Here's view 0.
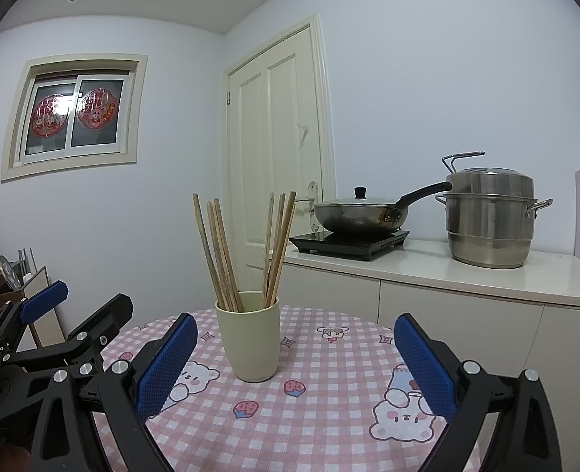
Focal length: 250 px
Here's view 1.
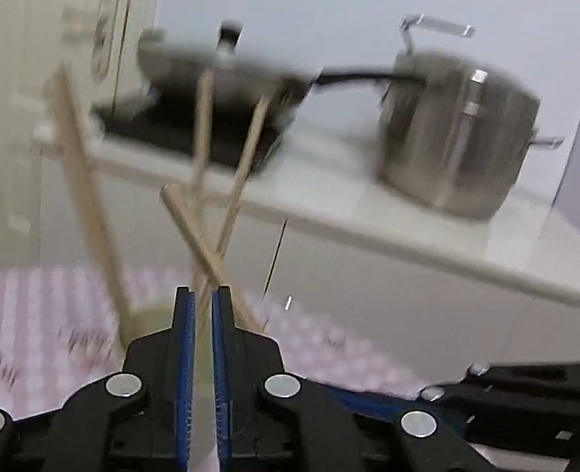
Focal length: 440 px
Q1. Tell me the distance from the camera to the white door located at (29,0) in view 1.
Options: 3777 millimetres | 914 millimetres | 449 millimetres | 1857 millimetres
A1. 914 millimetres

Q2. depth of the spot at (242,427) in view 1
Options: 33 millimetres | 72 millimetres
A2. 72 millimetres

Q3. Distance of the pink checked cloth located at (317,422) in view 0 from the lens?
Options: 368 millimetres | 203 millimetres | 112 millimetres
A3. 203 millimetres

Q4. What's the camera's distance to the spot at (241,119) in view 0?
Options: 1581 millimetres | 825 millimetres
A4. 1581 millimetres

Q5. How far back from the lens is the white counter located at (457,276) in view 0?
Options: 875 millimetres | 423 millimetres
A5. 423 millimetres

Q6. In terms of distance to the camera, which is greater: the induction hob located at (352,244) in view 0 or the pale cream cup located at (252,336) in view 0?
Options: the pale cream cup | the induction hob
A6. the induction hob

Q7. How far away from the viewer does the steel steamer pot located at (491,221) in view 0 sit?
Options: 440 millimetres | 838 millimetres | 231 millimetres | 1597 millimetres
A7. 440 millimetres

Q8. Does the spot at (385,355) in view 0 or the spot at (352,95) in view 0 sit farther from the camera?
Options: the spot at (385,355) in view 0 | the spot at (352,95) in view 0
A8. the spot at (352,95) in view 0

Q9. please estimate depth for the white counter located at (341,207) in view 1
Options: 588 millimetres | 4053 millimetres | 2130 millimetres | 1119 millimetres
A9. 588 millimetres

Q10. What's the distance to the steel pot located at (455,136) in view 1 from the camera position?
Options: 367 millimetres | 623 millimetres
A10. 623 millimetres

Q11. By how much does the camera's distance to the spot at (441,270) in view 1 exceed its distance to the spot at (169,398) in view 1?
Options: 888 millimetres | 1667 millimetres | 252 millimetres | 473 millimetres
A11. 473 millimetres

